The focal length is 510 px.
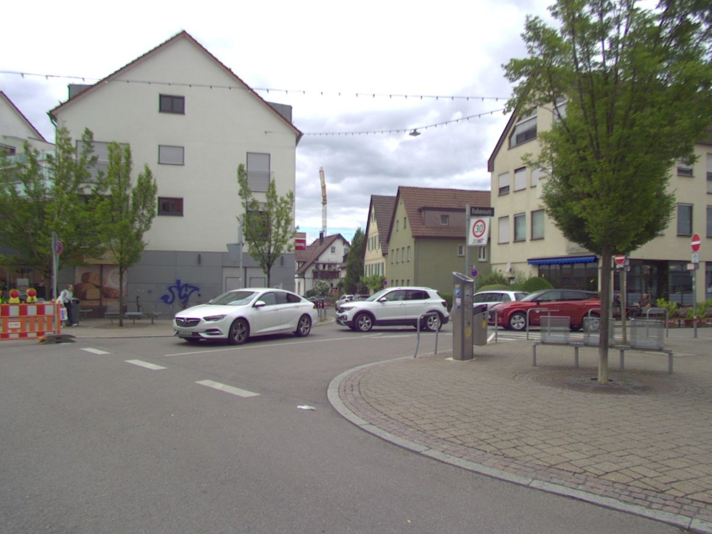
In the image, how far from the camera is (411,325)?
58.7ft

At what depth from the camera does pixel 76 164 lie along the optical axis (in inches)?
1049

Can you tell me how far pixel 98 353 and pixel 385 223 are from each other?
143 feet

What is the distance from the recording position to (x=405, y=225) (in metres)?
45.6

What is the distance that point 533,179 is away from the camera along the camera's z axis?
3116 centimetres

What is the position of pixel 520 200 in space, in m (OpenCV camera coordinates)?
(10.35, -4.08, 32.19)

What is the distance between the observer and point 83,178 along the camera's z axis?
23.0m

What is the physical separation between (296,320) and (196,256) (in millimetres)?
15119

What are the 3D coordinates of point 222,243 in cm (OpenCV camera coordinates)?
(-754, -131, 2841)

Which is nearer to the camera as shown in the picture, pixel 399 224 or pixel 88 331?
pixel 88 331

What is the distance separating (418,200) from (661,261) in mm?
21885

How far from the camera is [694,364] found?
9611 mm

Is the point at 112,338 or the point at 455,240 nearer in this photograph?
the point at 112,338

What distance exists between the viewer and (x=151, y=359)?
34.1 feet

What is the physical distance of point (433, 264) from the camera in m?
43.0

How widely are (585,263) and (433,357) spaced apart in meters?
18.8

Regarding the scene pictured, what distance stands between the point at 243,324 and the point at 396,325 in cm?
647

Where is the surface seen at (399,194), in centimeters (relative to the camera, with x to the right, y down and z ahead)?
(396, -644, 4649)

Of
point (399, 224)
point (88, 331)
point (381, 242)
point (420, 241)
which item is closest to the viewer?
point (88, 331)

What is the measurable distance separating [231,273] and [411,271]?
18.7 meters

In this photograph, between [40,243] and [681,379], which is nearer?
[681,379]

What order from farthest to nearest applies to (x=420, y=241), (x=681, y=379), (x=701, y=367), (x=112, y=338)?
(x=420, y=241) > (x=112, y=338) > (x=701, y=367) > (x=681, y=379)

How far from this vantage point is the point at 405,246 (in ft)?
148
